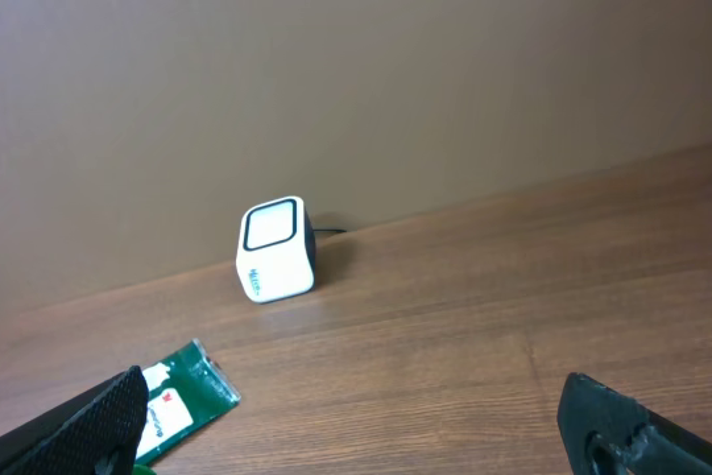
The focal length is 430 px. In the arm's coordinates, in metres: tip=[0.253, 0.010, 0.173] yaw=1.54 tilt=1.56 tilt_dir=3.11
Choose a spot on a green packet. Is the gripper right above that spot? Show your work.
Green packet: pixel (194, 395)
Going straight down, the gripper lands: below the picture
Gap right in the picture ~ -0.210 m
Gap up in the picture ~ 0.227 m
Picture right, in the arm's axes = (cos(yaw), sin(yaw)) = (cos(1.54), sin(1.54)) = (0.031, 1.000)
Picture up, in the arm's axes = (-sin(yaw), cos(yaw)) = (-1.000, 0.031)
Move = gap right * picture right + gap up * picture up = -0.210 * (0.031, 1.000) + 0.227 * (-1.000, 0.031) = (-0.234, -0.203) m
New position = tip + move = (0.253, 0.010) + (-0.234, -0.203) = (0.019, -0.193) m
Length of the move = sqrt((-0.234)**2 + (-0.203)**2) = 0.310 m
Lined up (within 0.02 m)? 0.310 >= 0.02, so no
